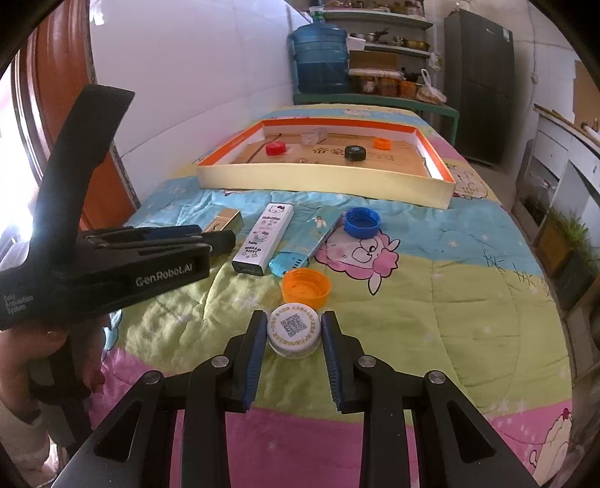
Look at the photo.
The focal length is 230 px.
- Give me the depth of pixel (229, 369). Answer in millimeters. Leave out the unit.
= 74
- Give me the depth of pixel (189, 106). Answer in millimeters. Leave out the unit.
= 340
- Give me the depth of pixel (251, 112). Answer in millimeters. Leave out the unit.
= 570
- Give me the depth of pixel (331, 309). Answer in millimeters. Leave out the unit.
= 142
- Give me the depth of pixel (362, 193). Answer in millimeters. Leave out the unit.
= 223
